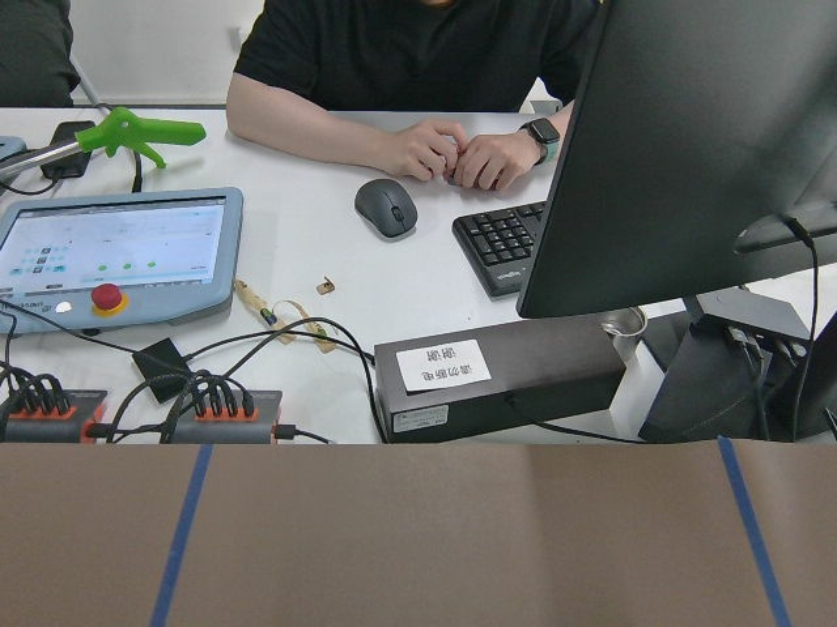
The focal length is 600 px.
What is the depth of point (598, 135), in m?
0.368
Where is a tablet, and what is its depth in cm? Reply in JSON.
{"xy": [94, 261], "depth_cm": 70.6}
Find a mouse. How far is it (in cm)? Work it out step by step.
Pixel: (385, 203)
Opposite edges: (364, 184), (410, 229)
Apparent size = √((410 − 364)² + (229 − 184)²) = 64 px
Physical size ≈ 9.0 cm
Depth = focal length × physical size / apparent size = 600 × 9.0 / 64 = 84.4 cm
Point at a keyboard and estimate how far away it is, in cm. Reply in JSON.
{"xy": [495, 238], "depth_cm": 76.5}
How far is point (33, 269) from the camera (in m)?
0.696
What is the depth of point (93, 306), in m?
0.655
